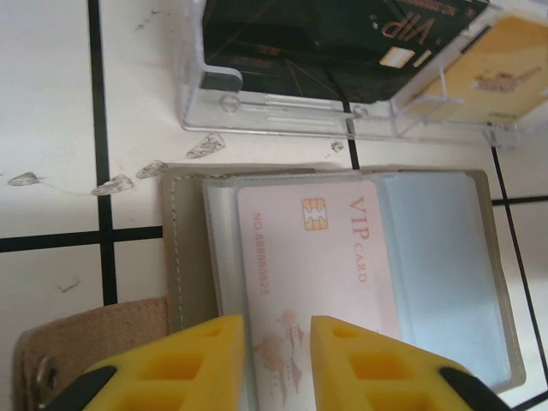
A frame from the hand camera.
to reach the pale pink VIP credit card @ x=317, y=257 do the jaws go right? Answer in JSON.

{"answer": true}

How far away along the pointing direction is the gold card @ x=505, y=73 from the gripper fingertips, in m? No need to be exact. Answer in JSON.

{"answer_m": 0.09}

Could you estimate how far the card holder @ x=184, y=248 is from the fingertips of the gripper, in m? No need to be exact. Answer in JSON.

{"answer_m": 0.04}

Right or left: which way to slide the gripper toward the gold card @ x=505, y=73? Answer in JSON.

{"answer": "right"}

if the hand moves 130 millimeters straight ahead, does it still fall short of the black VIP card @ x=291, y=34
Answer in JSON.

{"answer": false}

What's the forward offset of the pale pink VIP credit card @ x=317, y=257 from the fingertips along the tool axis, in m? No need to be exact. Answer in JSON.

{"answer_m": 0.03}

